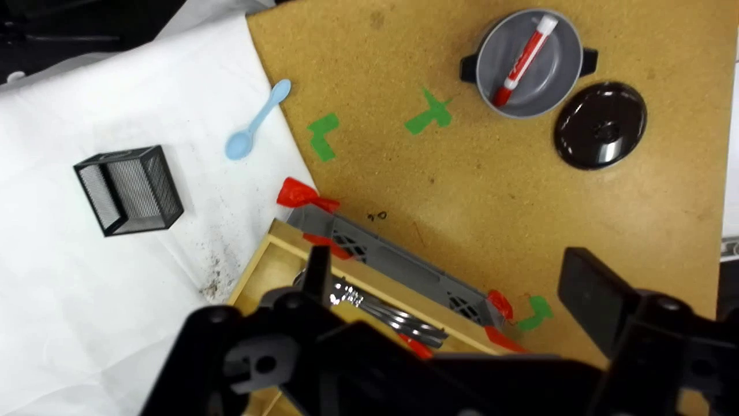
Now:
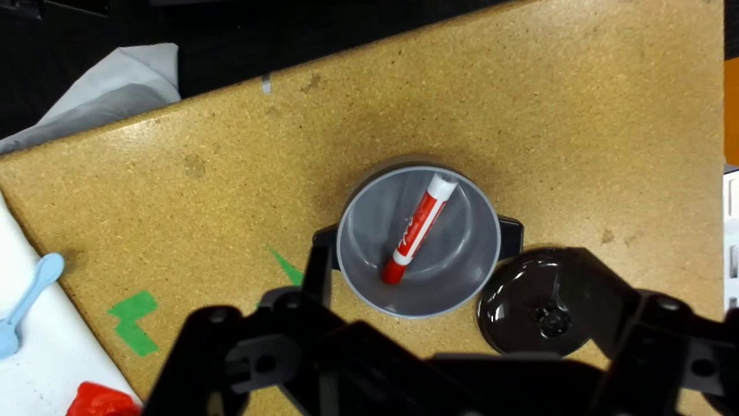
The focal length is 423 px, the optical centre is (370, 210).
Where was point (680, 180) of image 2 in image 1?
[707, 31]
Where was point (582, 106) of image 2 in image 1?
out of view
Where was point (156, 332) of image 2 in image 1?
[335, 144]
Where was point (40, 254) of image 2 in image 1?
[271, 83]
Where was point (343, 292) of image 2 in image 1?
[463, 115]
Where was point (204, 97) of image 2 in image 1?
out of view
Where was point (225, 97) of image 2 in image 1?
out of view
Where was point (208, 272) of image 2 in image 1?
[376, 98]
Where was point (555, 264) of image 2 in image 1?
[610, 93]
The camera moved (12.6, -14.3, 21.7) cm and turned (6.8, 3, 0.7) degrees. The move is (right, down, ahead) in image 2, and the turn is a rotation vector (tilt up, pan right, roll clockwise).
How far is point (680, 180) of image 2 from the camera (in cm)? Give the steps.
Same point in image 1: (707, 31)
Lens distortion: small
Corrected for the turn = (707, 31) rotated by (-6.8, -3, -0.7) degrees = (658, 89)
Disparity in y = 89 - 180 = -91 px
Pixels from centre = 89 - 210 = -121 px
Depth = (focal length · move down - pixels from centre · move ahead) / disparity = (423 · (-14.3) - (-121) · 21.7) / (-91) = (-6048.9 - (-2625.7)) / (-91) = -3423.2 / (-91) = 37.6 cm
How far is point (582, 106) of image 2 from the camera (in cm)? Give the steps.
Same point in image 1: out of view, so can't triangulate
Estimated depth ≈ 35.8 cm
